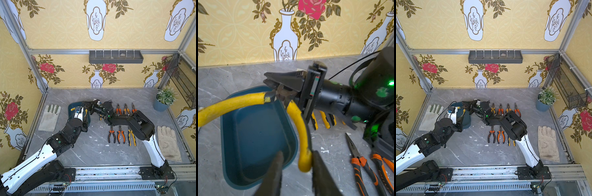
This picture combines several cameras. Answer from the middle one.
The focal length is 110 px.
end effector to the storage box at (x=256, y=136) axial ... 0.177 m
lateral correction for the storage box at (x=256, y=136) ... Left
